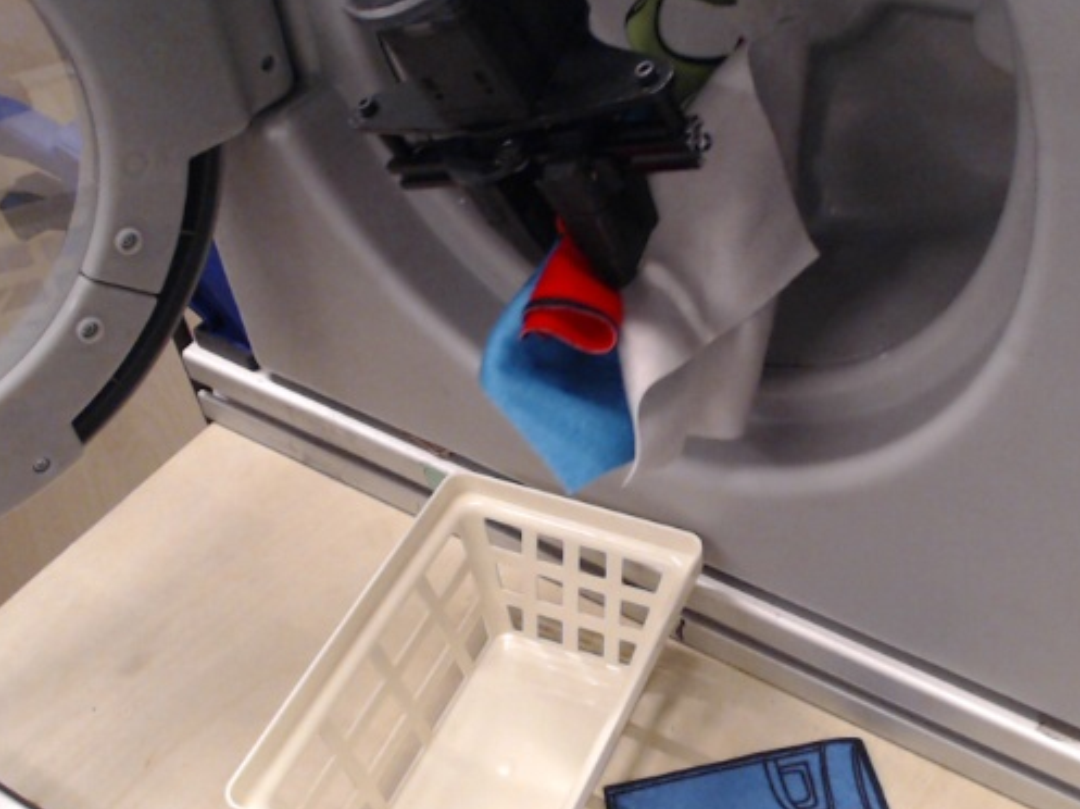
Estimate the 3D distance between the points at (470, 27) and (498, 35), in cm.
1.0
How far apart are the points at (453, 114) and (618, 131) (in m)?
0.044
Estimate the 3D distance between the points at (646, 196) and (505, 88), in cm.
6.8
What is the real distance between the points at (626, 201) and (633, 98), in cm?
5.6
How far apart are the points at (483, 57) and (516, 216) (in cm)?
5.9
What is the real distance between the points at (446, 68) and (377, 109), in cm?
4.9
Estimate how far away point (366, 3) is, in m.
0.311
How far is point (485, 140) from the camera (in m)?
0.347
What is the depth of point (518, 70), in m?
0.332
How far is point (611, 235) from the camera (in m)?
0.369
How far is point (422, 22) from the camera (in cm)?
30.7
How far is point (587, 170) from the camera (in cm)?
34.8
